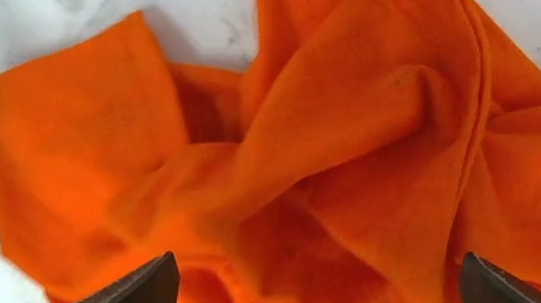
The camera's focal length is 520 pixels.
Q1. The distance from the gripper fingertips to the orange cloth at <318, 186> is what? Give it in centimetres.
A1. Roughly 5.1 centimetres.

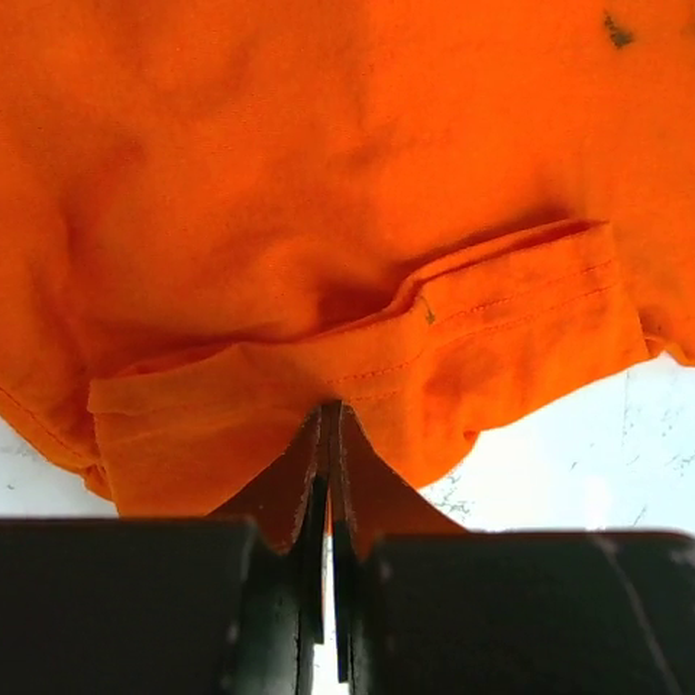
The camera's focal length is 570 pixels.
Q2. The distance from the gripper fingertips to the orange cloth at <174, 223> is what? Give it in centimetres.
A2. Roughly 6.2 centimetres.

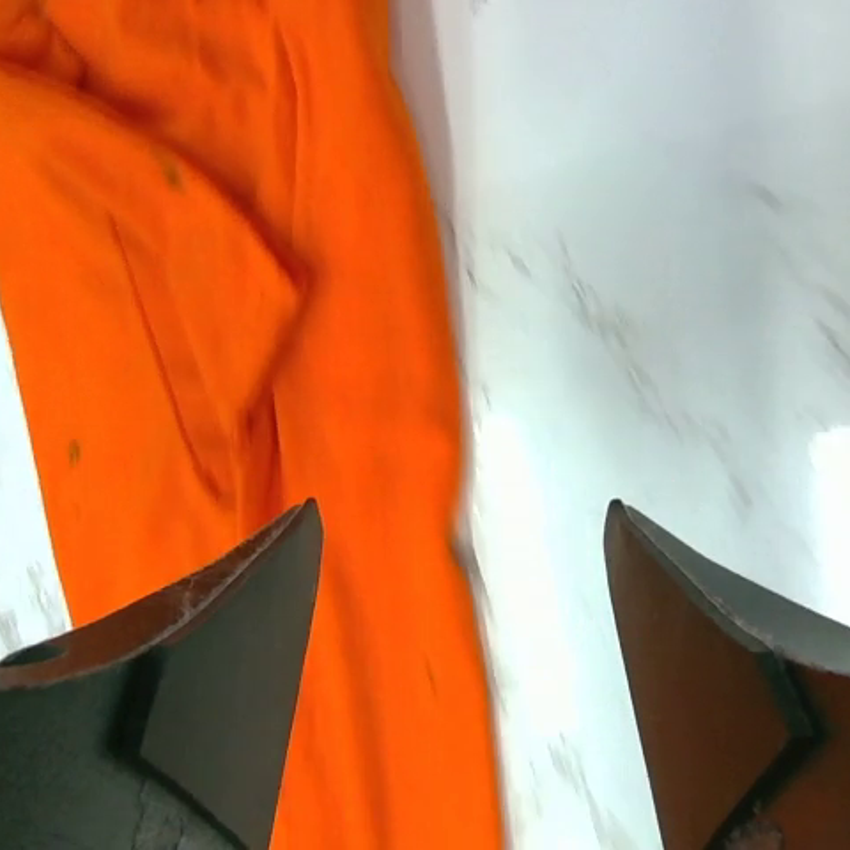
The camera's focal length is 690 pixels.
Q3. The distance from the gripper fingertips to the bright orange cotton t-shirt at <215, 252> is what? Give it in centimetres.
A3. Roughly 14.5 centimetres.

